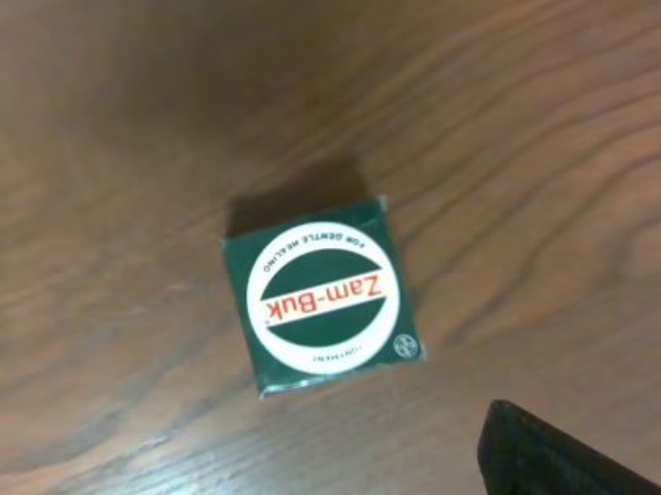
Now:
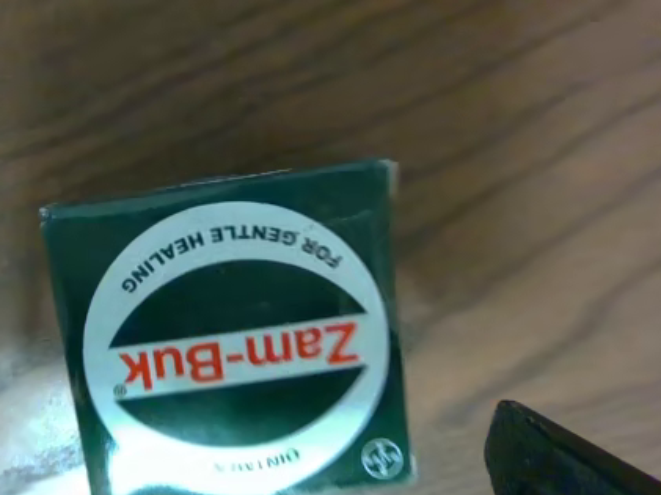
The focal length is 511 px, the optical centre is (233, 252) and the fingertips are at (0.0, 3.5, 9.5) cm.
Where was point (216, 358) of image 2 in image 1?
[312, 300]
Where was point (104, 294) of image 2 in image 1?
[255, 274]
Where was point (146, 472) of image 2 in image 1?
[283, 364]
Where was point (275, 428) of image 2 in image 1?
[346, 334]
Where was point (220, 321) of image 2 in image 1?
[312, 281]
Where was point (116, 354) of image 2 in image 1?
[264, 303]
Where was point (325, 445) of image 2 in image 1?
[374, 341]
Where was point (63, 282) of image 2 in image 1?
[233, 273]
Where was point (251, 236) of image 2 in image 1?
[321, 238]
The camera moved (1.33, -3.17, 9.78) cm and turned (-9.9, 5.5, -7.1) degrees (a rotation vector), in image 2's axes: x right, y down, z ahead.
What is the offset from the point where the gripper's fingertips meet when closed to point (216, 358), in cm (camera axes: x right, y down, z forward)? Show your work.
Match in image 1: (312, 300)
Lens distortion: small
Corrected for the turn = (312, 300) rotated by (9.9, -5.5, 7.1) degrees = (261, 218)
Parallax in y = 218 - 358 = -140 px
Pixels from centre = 218 - 252 = -34 px
Depth = (focal length · move down - pixels from centre · move ahead) / parallax = (511 · (-3.17) - (-34) · 9.78) / (-140) = (-1619.87 - (-332.52)) / (-140) = -1287.35 / (-140) = 9.2 cm
Right of the camera = (x - centre x) · depth / focal length = (216 - 233) · 9.2 / 511 = -0.3 cm
Down from the camera = (y - centre y) · depth / focal length = (358 - 252) · 9.2 / 511 = 1.9 cm
Offset = (right, down, depth) - fingertips = (-0.3, 1.9, 9.2) - (0.0, 3.5, 9.5) = (-0.3, -1.6, -0.3) cm
Is that point where the fingertips would close? maybe
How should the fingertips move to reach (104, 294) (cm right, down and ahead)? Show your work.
Match in image 1: (255, 274)
Lens distortion: small
Corrected for the turn = (255, 274) rotated by (9.9, -5.5, 7.1) degrees = (208, 185)
Parallax in y = 185 - 294 = -109 px
Pixels from centre = 185 - 252 = -67 px
Depth = (focal length · move down - pixels from centre · move ahead) / parallax = (511 · (-3.17) - (-67) · 9.78) / (-109) = (-1619.87 - (-655.26)) / (-109) = -964.61 / (-109) = 8.8 cm
Right of the camera = (x - centre x) · depth / focal length = (104 - 233) · 8.8 / 511 = -2.2 cm
Down from the camera = (y - centre y) · depth / focal length = (294 - 252) · 8.8 / 511 = 0.7 cm
Offset = (right, down, depth) - fingertips = (-2.2, 0.7, 8.8) - (0.0, 3.5, 9.5) = (-2.2, -2.8, -0.7) cm
Is that point where the fingertips would close? no
